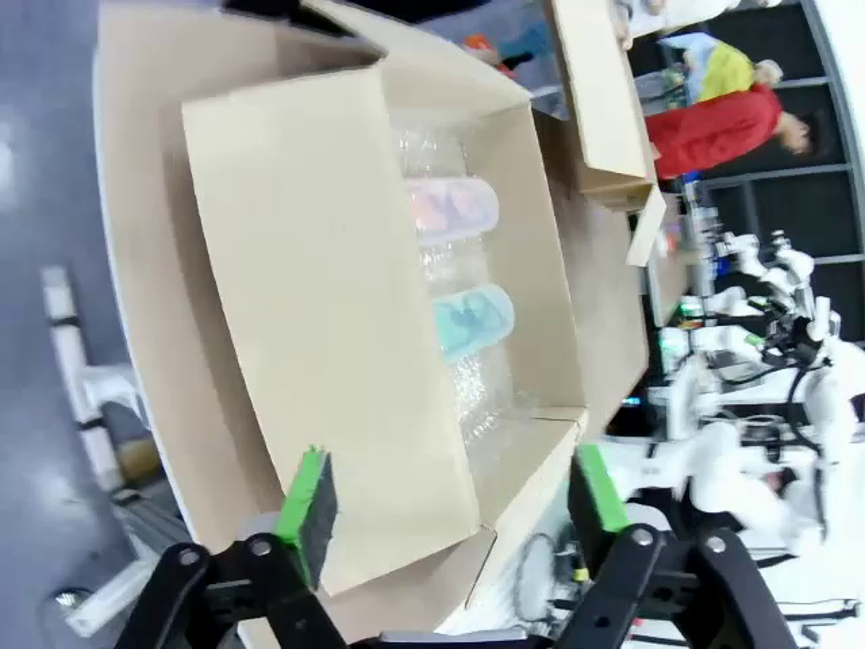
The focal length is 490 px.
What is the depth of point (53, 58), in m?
0.853
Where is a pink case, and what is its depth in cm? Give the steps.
Position in the image: (454, 211)
Opposite edges: (449, 177), (461, 238)
Size in the image = sqrt((461 - 449)^2 + (238 - 177)^2) = 62 px
Real size ≈ 6.2 cm
Depth = focal length * real size / size in the image = 490 * 6.2 / 62 = 49.0 cm
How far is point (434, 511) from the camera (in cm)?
32.8
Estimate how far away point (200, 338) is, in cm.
29.5
